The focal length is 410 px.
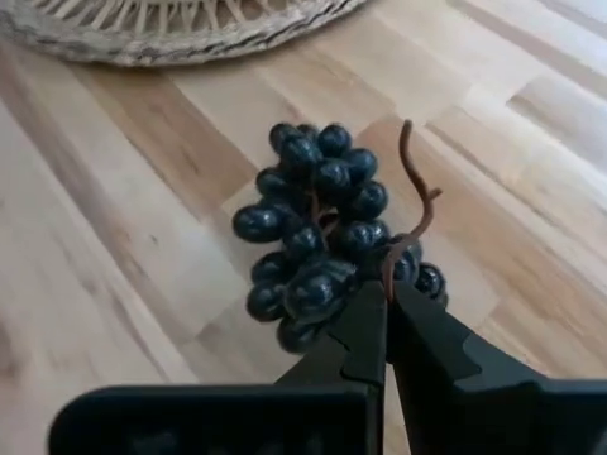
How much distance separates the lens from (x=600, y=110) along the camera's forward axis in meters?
0.219

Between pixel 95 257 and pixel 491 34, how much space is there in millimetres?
270

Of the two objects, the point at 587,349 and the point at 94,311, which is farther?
the point at 94,311

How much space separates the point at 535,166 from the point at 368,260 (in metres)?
0.121

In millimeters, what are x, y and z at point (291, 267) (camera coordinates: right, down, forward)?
(-4, 17, 173)

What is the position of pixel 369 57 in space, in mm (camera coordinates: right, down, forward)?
(43, -109, 259)

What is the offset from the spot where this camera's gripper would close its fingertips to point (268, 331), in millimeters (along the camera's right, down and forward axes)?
(-39, 30, 88)

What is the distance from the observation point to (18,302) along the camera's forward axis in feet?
0.719

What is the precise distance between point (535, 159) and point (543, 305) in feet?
0.269

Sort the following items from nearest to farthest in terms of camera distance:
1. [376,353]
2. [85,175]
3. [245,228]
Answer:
[376,353] → [245,228] → [85,175]

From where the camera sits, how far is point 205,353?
0.639 feet

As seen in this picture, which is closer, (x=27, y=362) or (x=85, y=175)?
(x=27, y=362)

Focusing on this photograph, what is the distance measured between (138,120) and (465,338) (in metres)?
0.245

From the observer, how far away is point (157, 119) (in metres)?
0.259

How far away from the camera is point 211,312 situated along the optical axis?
0.203 meters

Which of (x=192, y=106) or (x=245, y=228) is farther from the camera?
(x=192, y=106)

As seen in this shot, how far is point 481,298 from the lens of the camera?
18.6 cm

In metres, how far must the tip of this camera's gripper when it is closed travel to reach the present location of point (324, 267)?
0.053

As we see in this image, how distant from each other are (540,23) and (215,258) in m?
0.253

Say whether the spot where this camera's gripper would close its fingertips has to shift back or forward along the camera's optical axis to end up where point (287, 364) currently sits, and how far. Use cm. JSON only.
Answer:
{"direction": "forward", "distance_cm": 8.0}

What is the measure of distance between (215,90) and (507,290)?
0.206 metres

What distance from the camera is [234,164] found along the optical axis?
23.7 cm

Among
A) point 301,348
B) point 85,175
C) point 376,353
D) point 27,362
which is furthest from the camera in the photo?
point 85,175

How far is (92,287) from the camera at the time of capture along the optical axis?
0.712 feet

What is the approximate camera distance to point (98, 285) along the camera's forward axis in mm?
217

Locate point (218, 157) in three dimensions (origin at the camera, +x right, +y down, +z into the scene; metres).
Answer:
(-0.048, -0.040, 0.241)

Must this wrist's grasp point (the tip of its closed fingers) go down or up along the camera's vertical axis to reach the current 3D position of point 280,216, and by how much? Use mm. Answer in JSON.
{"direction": "up", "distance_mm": 23}
